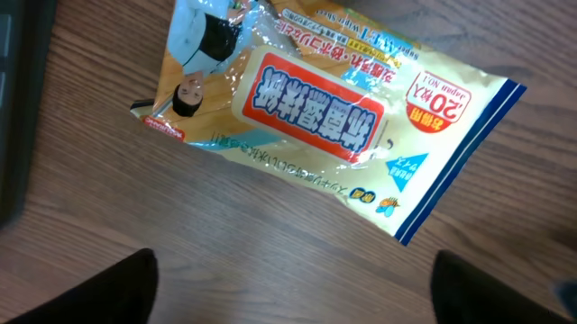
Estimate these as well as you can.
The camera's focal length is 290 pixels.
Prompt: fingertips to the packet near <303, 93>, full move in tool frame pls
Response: Right 0.9 cm, then up 3.0 cm, then forward 11.5 cm

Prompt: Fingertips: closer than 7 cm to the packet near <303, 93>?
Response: No

